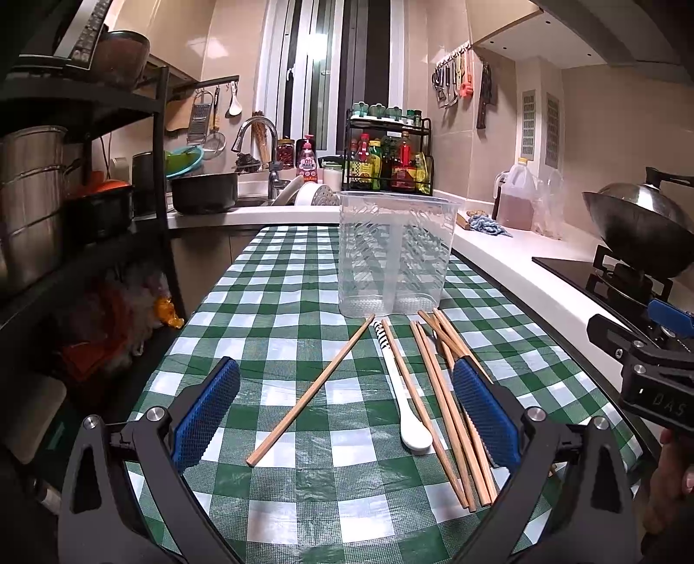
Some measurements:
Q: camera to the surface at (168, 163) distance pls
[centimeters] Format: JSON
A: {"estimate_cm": 87.8}
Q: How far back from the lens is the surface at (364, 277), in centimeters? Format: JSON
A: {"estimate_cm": 32.7}
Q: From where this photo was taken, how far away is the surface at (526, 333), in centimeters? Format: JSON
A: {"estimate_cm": 30.4}
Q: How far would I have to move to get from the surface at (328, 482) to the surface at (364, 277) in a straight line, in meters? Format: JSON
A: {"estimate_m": 0.234}
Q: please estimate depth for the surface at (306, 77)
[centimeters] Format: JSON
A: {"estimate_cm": 110.7}
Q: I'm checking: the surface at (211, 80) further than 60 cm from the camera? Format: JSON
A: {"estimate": true}
